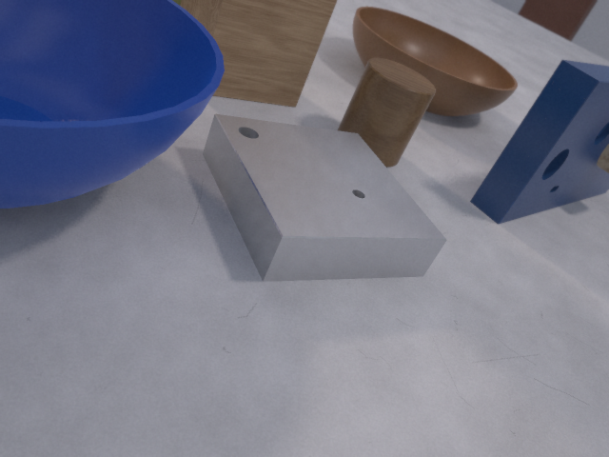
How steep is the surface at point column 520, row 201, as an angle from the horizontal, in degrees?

90

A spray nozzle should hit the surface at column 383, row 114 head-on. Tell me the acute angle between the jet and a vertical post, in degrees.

90

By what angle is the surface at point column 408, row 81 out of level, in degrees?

0

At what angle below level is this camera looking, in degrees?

33

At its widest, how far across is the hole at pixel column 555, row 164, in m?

0.022

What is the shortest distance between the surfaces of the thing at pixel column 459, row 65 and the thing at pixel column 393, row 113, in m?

0.067

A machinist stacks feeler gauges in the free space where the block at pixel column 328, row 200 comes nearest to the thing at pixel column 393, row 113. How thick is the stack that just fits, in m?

0.020

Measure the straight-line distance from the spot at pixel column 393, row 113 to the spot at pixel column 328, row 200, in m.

0.102

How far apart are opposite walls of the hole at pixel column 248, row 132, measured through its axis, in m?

0.010

